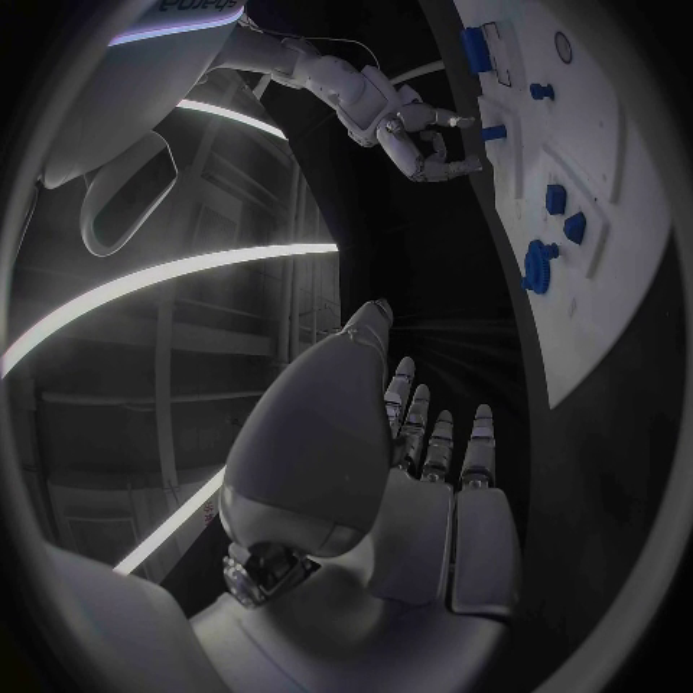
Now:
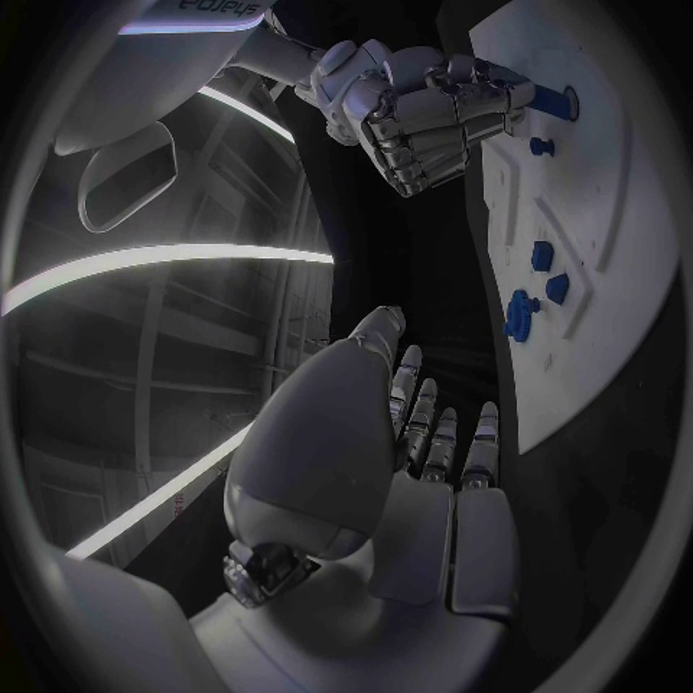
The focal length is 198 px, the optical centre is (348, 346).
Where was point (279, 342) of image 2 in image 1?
[291, 338]
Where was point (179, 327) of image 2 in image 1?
[192, 340]
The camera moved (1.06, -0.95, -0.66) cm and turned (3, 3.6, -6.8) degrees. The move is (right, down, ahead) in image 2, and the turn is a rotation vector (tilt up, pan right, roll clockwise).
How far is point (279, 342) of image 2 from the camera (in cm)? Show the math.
In image 1: (291, 338)
Lens distortion: small
With the camera's turn undone = (291, 338) rotated by (-3, -3.6, 6.8) degrees = (278, 341)
Shift in x = 278 − 279 = -1 px, too small to triangulate
Estimated depth ≈ 305.6 cm
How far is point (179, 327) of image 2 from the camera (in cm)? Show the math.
In image 1: (192, 340)
Lens distortion: too large to triangulate
Estimated depth ≈ 179.8 cm
